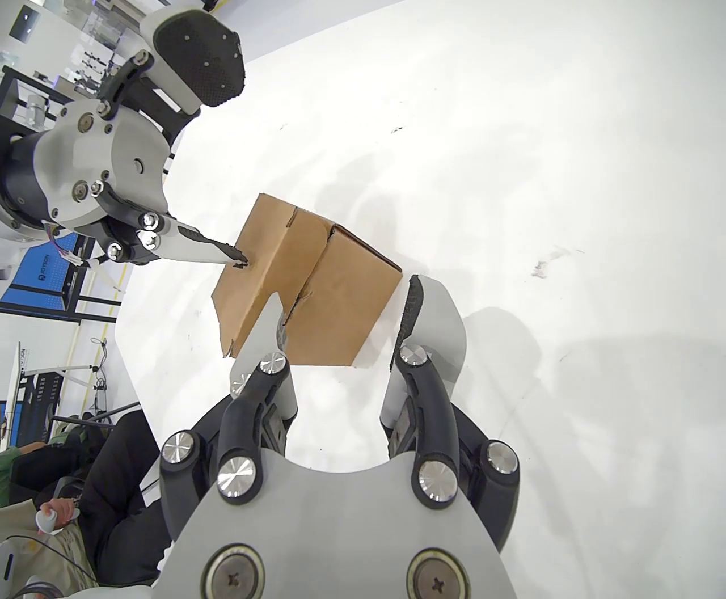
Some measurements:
Input: Which object has the greater depth, the surface at (590, 78) or the surface at (475, 45)?
Output: surface at (475, 45)
Input: i need the depth for the surface at (588, 21)
[mm]
Output: 146
Input: What's the z-distance of the surface at (623, 348) from the camera in mm?
Output: 115
Input: The surface at (507, 128) is it farther from camera than the surface at (553, 409)?
Output: Yes.
Input: Find the distance between the surface at (503, 202) and the camera. [mm]
Output: 161
